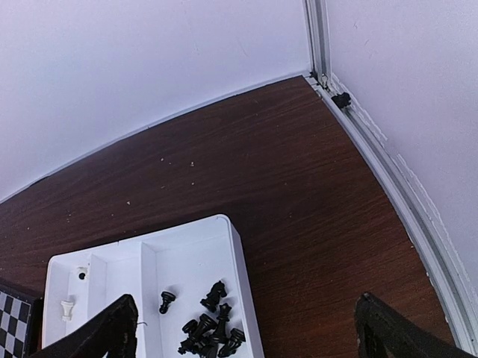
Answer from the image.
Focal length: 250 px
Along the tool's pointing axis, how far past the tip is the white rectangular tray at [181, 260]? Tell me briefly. Around 143 millimetres forward.
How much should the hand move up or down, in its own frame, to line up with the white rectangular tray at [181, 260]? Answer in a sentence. The up/down move of the end effector in its own frame that lines it up with the white rectangular tray at [181, 260] is 104 millimetres down.
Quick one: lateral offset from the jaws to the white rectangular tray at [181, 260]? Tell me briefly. Roughly 70 millimetres left for the white rectangular tray at [181, 260].
